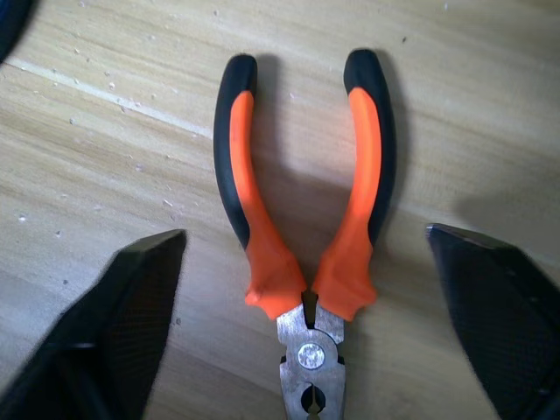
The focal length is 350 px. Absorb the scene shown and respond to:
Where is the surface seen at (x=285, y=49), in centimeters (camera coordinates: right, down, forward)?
(0.4, -6.0, 12.8)

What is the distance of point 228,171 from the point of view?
0.117 meters

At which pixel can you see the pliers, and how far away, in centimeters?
(272, 262), 11.3 centimeters

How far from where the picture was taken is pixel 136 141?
13.1 centimetres

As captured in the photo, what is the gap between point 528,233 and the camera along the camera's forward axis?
118 mm

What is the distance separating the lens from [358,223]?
0.370ft

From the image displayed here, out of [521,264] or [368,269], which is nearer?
[521,264]

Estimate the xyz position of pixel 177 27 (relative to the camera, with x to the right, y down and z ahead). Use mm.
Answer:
(-38, -71, 133)

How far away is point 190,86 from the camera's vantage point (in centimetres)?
13.0

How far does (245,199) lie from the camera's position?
116 millimetres

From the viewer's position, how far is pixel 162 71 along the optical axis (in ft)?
0.432

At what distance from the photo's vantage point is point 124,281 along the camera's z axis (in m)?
0.068

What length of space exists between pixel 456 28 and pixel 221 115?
9.0 centimetres

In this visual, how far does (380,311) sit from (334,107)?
0.075m

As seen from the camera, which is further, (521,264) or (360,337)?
(360,337)

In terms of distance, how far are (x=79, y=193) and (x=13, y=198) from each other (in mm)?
28

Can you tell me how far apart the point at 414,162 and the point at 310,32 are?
0.061m

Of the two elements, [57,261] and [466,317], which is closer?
[466,317]
